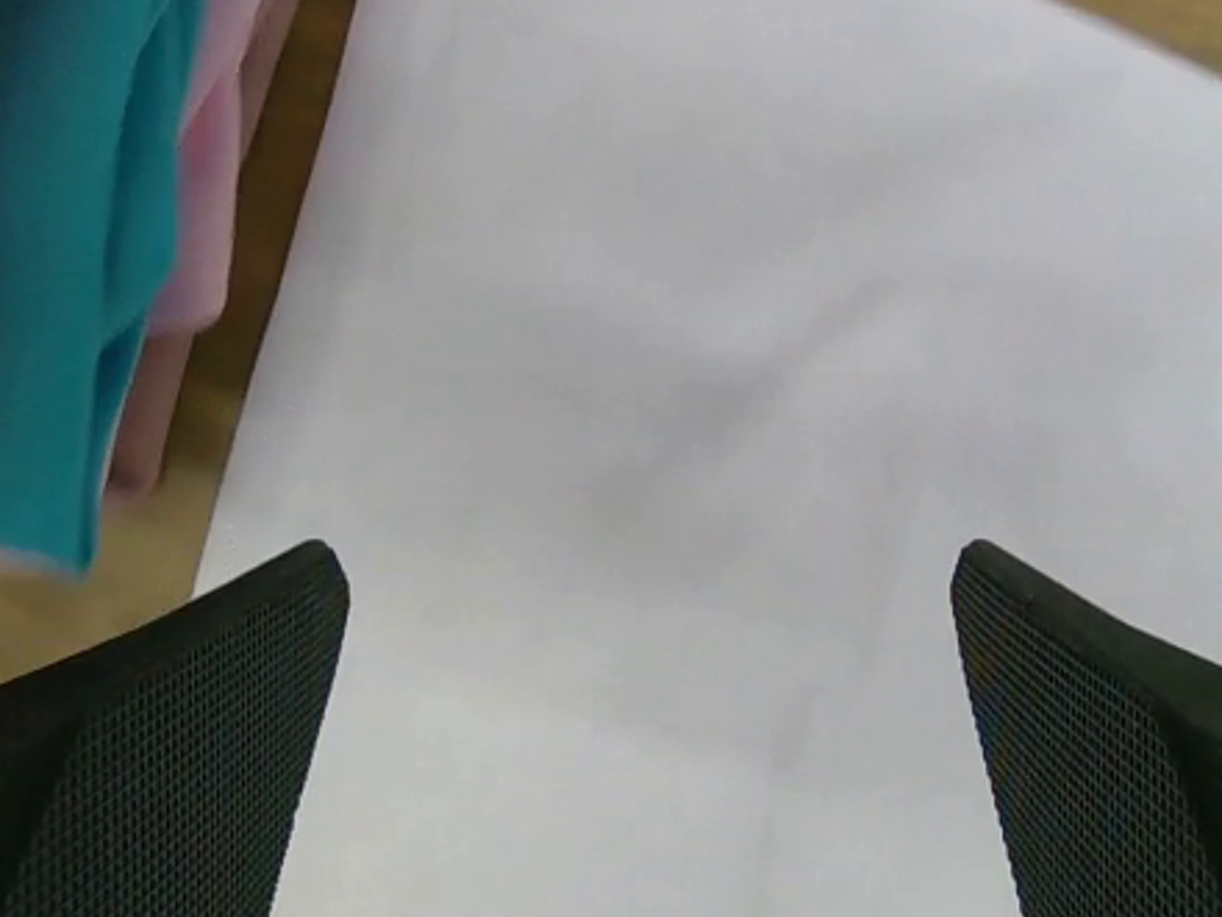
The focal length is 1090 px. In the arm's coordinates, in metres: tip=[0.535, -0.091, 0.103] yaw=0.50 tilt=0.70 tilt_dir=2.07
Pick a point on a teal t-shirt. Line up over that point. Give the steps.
Teal t-shirt: pixel (45, 223)
Spot straight below the gripper: (658, 451)
Offset right in the picture ~ -0.084 m
Offset up in the picture ~ 0.046 m
Picture right, in the arm's axes = (cos(yaw), sin(yaw)) = (cos(0.50), sin(0.50)) = (0.878, 0.479)
Picture up, in the arm's axes = (-sin(yaw), cos(yaw)) = (-0.479, 0.878)
Move = offset right * picture right + offset up * picture up = -0.084 * (0.878, 0.479) + 0.046 * (-0.479, 0.878) = (-0.096, 0.000) m
New position = tip + move = (0.535, -0.091) + (-0.096, 0.000) = (0.439, -0.091) m
Distance to move = sqrt((-0.096)**2 + 0.000**2) = 0.096 m
Lined up already (within 0.02 m)? 0.096 >= 0.02, so no
